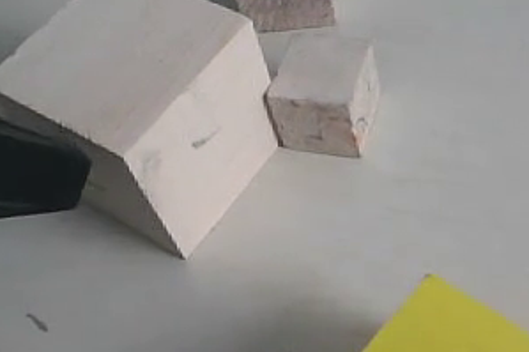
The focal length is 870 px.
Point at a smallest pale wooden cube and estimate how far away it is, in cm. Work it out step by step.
Position in the image: (322, 99)
Edge pixels: (315, 150), (332, 35)
Size in pixels = sqrt((332 - 315)^2 + (150 - 35)^2) = 116 px
True size: about 5.4 cm
Distance from the camera = focal length * true size / size in pixels = 870 * 5.4 / 116 = 40.5 cm
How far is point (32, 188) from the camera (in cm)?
30.9
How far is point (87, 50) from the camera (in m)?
0.359
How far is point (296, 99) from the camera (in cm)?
38.4
